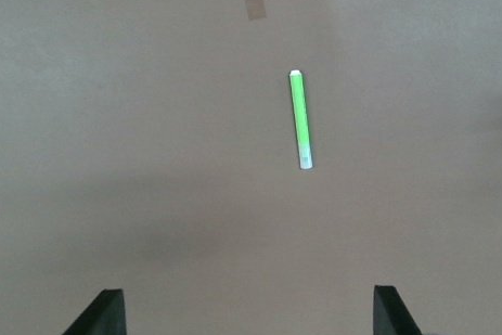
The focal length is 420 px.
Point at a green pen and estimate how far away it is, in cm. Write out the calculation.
Position in the image: (300, 118)
Endpoints: (295, 69), (306, 169)
Span in the image = √((306 - 295)² + (169 - 69)²) = 101 px
Physical span ≈ 13.6 cm
Distance from the camera = focal length × physical span / span in the image = 420 × 13.6 / 101 = 56.6 cm
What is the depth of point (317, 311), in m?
0.599
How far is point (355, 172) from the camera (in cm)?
57.5
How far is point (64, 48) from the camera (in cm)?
56.6
